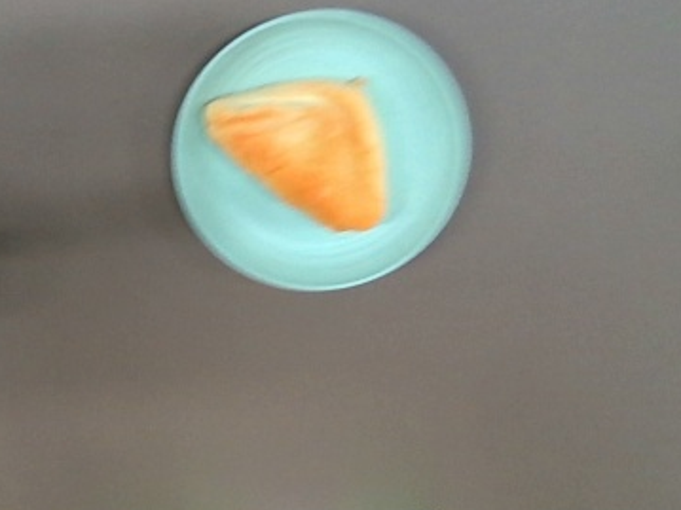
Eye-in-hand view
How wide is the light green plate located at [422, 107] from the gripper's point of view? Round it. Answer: 21 centimetres
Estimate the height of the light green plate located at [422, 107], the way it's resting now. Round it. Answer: 2 centimetres
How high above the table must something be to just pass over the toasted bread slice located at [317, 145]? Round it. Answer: 4 centimetres
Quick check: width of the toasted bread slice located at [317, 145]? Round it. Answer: 11 centimetres
